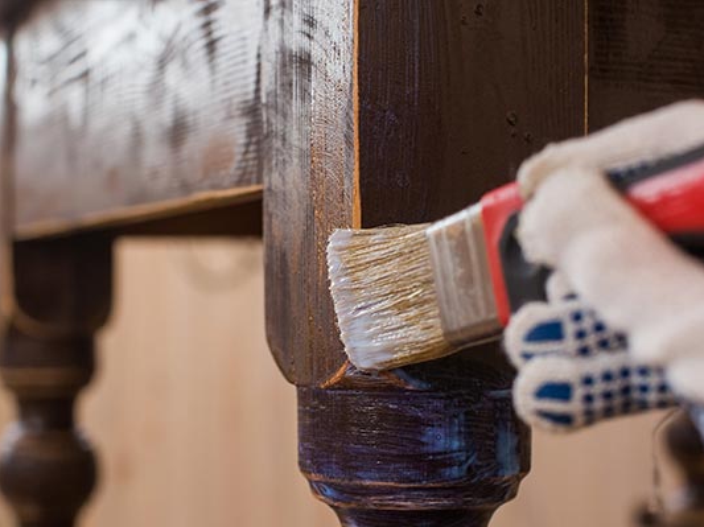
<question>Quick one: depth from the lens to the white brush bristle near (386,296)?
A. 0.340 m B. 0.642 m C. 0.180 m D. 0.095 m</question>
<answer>B.</answer>
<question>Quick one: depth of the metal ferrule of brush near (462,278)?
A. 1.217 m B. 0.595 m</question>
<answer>B.</answer>
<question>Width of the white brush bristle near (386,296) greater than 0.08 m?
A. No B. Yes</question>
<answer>A.</answer>
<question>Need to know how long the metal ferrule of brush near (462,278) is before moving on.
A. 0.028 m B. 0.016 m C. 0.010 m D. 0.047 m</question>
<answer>D.</answer>
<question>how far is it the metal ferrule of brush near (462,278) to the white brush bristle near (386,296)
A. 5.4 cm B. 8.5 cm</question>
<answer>A.</answer>
